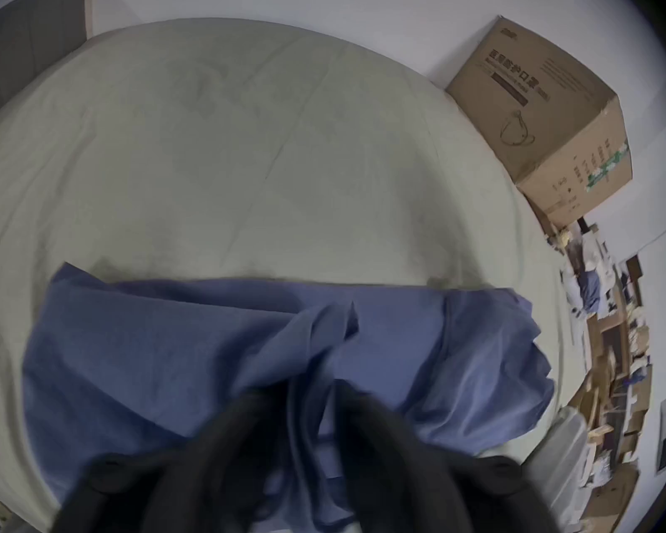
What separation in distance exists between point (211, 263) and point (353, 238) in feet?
0.37

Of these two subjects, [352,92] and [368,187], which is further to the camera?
[352,92]

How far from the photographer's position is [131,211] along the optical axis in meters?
0.13

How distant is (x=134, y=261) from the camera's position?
0.12m

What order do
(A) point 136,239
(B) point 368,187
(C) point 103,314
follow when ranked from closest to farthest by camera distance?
1. (C) point 103,314
2. (A) point 136,239
3. (B) point 368,187

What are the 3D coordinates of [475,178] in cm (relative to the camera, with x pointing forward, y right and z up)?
(38.8, 27.4, 16.8)

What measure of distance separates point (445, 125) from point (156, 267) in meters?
0.61

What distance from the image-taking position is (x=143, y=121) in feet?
0.54

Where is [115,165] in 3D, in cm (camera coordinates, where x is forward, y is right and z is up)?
(13.6, -18.5, 9.3)

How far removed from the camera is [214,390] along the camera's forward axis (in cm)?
10.2

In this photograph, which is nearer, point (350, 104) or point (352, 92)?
point (350, 104)

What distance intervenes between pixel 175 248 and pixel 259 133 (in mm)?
148

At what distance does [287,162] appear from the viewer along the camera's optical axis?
20.5 centimetres

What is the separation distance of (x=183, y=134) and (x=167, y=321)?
181 mm

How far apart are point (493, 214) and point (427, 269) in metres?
0.26

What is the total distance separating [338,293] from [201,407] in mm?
112

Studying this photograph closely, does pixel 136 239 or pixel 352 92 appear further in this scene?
pixel 352 92

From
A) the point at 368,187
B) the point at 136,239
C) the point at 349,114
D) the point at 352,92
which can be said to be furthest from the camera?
the point at 352,92

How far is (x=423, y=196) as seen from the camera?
27.1 cm

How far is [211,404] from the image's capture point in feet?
0.32

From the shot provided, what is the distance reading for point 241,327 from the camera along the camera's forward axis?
0.385 ft

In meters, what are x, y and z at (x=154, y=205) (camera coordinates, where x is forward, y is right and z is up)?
(0.139, -0.131, 0.048)

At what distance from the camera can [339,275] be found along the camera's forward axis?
0.18 meters
